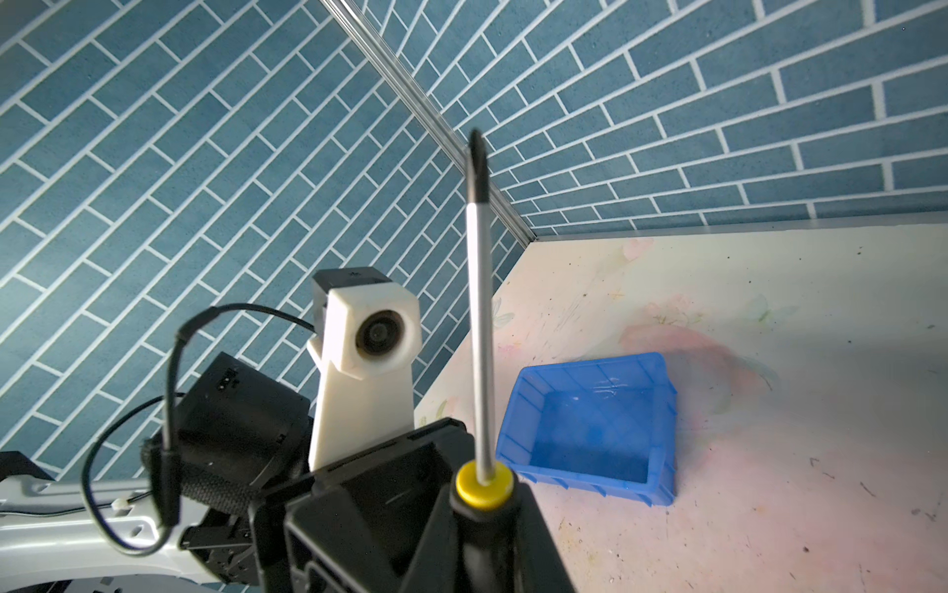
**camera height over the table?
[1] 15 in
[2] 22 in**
[1] 15 in

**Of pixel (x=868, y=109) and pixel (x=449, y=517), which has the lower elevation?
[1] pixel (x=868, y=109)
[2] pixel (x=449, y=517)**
[1] pixel (x=868, y=109)

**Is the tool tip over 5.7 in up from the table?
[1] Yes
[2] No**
[1] Yes

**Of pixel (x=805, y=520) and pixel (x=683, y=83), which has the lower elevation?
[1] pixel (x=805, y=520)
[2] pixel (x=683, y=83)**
[1] pixel (x=805, y=520)

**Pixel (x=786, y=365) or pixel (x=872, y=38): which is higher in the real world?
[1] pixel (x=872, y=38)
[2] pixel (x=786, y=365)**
[1] pixel (x=872, y=38)

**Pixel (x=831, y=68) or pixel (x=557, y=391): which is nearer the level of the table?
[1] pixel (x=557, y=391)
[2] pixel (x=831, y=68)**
[1] pixel (x=557, y=391)

